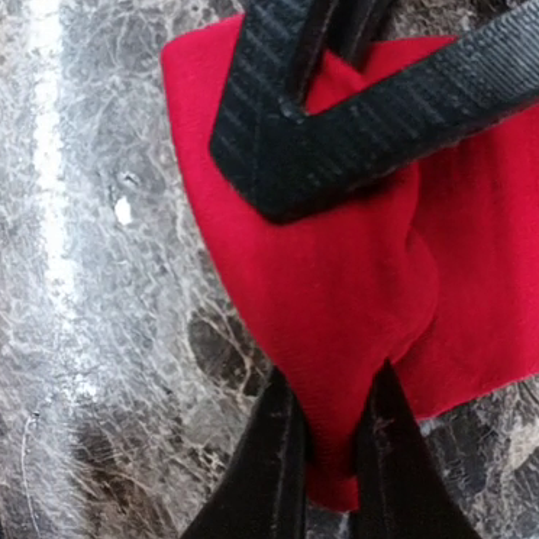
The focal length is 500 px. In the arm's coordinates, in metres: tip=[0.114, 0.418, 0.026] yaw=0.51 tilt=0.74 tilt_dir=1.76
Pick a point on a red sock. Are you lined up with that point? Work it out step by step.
Red sock: pixel (474, 271)
Where the gripper would land if lowered vertically: (329, 380)
Error right in the picture: about 0.034 m
Error up in the picture: about 0.018 m
Picture right, in the arm's axes = (cos(yaw), sin(yaw)) = (cos(0.51), sin(0.51)) = (0.873, 0.488)
Picture up, in the arm's axes = (-sin(yaw), cos(yaw)) = (-0.488, 0.873)
Move = error right * picture right + error up * picture up = 0.034 * (0.873, 0.488) + 0.018 * (-0.488, 0.873) = (0.021, 0.032) m
Target = tip + move = (0.114, 0.418) + (0.021, 0.032) = (0.135, 0.450) m
Distance to move = sqrt(0.021^2 + 0.032^2) = 0.038 m
Lined up (within 0.02 m)? 0.038 >= 0.02, so no
